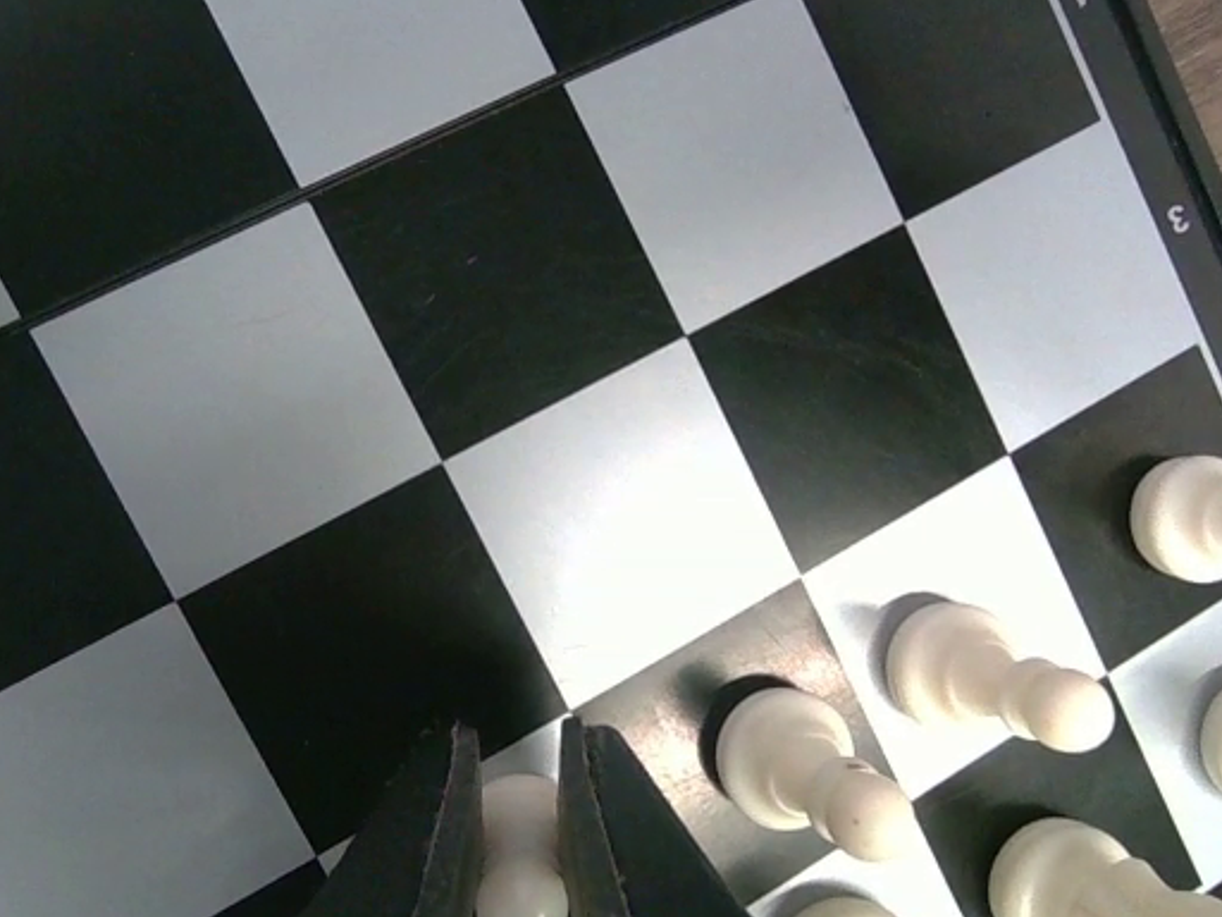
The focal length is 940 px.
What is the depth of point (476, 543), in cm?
10.4
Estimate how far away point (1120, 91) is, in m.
0.12
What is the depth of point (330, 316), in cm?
10.1
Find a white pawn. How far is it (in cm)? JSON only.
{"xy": [953, 672], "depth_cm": 10.5}
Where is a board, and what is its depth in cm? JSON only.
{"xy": [540, 290], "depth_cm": 10.5}
